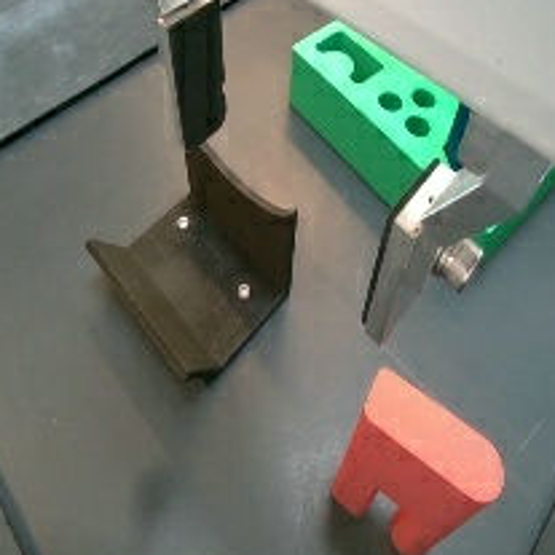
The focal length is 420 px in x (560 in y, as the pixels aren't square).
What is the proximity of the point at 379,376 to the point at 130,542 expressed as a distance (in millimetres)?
175

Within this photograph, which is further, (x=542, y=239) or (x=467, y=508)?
(x=542, y=239)

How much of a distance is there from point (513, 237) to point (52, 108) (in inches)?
18.16

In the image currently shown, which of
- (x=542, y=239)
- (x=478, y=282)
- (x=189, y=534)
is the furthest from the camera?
(x=542, y=239)

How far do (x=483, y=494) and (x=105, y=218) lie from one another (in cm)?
32.9

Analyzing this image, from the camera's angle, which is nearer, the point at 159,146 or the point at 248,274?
the point at 248,274

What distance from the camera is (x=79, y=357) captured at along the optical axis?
310 millimetres

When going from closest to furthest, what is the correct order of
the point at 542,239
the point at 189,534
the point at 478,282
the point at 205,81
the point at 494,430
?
1. the point at 205,81
2. the point at 189,534
3. the point at 494,430
4. the point at 478,282
5. the point at 542,239

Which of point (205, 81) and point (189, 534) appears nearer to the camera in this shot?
point (205, 81)

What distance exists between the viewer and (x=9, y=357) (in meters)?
0.307

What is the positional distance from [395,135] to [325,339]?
14.6cm

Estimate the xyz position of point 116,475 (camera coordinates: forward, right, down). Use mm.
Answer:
(273, -107, 100)

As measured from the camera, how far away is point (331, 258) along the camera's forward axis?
36.3 centimetres

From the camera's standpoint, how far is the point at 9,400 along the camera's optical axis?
29.2 cm

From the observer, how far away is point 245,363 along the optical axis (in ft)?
1.032

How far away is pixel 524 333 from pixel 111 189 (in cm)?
37.0

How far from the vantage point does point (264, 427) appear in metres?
0.293

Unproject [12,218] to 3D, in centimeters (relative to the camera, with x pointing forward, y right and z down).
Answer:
(36.8, -24.0, -4.0)

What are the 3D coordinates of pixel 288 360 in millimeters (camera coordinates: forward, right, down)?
(317, 8, 47)

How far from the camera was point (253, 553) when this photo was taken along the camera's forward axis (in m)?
0.256

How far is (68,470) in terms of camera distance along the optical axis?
0.894ft

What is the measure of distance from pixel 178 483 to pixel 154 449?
2.6 centimetres

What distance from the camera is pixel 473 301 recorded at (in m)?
0.348
